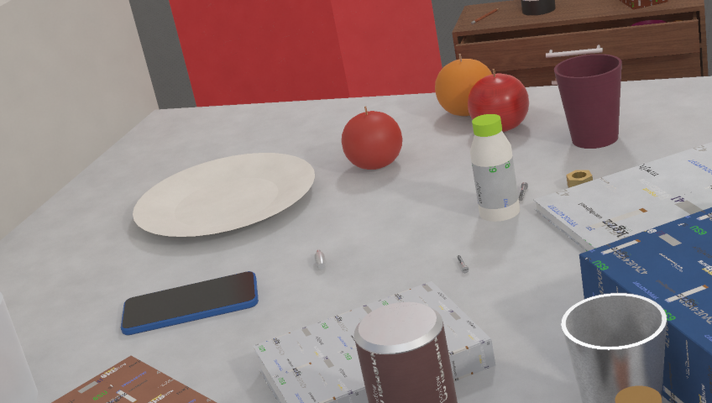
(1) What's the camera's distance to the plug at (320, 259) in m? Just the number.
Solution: 1.18
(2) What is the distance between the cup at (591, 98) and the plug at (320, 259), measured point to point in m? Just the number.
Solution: 0.37
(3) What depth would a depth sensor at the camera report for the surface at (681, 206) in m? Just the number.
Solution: 1.13
